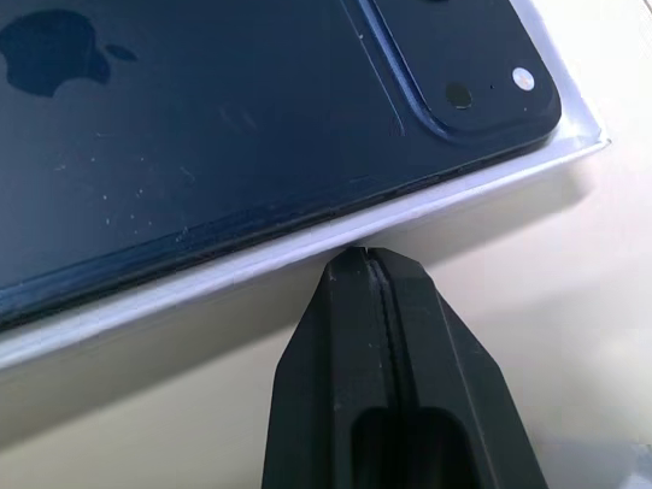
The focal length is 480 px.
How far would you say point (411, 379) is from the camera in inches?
2.41

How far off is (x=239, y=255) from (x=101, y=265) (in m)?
0.022

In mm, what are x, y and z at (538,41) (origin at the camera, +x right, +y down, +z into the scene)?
(58, -56, 128)

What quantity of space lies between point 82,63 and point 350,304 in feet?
0.199

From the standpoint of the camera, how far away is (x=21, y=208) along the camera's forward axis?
0.071 m

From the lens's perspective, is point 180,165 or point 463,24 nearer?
point 180,165

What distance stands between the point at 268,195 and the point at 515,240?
70 mm

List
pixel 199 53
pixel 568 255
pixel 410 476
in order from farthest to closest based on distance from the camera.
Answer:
pixel 568 255 > pixel 199 53 > pixel 410 476

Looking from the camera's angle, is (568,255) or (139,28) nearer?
(139,28)

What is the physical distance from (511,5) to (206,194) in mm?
92

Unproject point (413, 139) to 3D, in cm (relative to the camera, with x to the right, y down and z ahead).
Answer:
(1.8, -2.1, 9.6)

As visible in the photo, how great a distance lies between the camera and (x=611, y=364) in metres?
0.121

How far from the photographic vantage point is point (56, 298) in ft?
0.225

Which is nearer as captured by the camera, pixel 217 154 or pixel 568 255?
pixel 217 154

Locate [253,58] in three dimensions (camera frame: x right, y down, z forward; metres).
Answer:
(-0.014, -0.035, 0.089)

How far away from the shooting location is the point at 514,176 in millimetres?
108

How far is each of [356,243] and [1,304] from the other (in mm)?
60

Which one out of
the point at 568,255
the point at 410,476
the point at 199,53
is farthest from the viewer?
the point at 568,255

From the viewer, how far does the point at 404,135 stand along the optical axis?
95 millimetres

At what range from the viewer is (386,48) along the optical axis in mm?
100

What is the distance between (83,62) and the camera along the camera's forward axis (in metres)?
0.080

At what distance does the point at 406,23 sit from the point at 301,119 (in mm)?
37

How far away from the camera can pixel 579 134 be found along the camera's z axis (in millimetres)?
121
